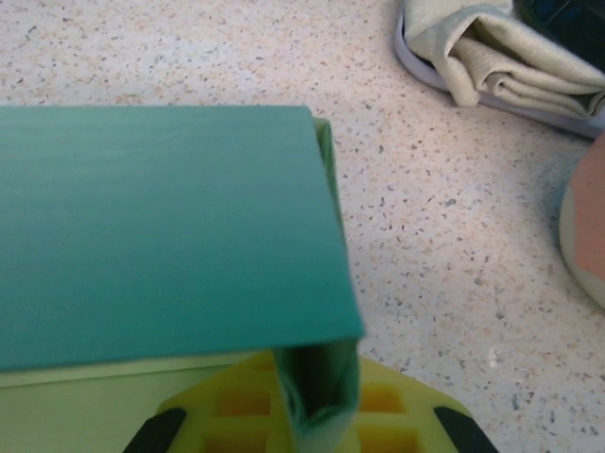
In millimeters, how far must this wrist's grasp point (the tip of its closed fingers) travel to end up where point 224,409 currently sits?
31

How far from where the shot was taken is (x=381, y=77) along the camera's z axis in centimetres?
23.2

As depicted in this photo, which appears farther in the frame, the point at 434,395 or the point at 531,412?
the point at 531,412

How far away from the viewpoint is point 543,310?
0.172 metres

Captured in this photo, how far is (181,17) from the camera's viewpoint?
0.227 m

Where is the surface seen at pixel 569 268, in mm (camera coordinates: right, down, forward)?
(133, 19, 184)

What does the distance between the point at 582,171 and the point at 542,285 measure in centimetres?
5.7

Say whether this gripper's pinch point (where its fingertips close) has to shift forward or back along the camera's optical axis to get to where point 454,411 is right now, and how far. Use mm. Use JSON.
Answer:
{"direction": "back", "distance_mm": 32}

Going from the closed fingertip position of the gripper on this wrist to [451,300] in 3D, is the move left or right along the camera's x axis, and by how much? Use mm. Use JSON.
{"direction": "right", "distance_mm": 65}

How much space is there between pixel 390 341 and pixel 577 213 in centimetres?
11.0

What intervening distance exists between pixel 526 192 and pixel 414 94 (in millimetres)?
88

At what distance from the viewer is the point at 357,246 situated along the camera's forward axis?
0.172 m

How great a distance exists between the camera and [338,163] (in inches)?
7.57

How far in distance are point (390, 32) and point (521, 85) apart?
0.329 ft

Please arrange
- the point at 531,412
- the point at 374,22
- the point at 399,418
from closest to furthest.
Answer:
the point at 399,418 → the point at 531,412 → the point at 374,22

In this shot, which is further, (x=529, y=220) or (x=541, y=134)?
(x=541, y=134)

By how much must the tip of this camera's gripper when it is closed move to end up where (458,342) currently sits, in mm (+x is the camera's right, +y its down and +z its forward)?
(65, 13, 65)

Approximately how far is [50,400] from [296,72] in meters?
0.198

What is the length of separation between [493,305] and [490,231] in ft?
0.131

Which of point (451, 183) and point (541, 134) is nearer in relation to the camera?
point (451, 183)

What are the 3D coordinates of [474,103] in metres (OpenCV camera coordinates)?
(0.099, -0.074, 0.214)

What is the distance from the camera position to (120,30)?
21.2 centimetres

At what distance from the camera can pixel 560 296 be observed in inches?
6.99

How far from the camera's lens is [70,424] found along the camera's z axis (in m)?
0.120

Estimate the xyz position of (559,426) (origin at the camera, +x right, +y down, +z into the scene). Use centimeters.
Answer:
(10.3, 7.9, 14.8)

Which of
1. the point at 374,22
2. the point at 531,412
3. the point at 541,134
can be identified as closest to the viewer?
the point at 531,412

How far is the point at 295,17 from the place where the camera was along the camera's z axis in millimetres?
247
